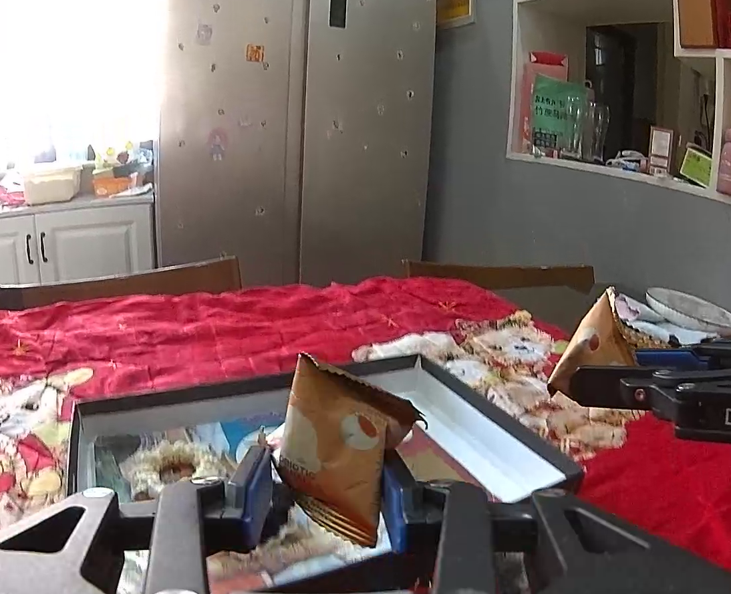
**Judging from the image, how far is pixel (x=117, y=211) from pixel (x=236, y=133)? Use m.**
Roughly 0.59 metres.

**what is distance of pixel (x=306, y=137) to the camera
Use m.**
Roughly 1.51 metres.

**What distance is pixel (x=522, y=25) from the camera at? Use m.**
Roughly 1.33 metres.

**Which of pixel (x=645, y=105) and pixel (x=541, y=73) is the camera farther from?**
Pixel (x=645, y=105).

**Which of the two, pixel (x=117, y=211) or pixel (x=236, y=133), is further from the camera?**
Pixel (x=117, y=211).

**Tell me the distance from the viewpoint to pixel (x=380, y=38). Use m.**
Roughly 1.51 metres.

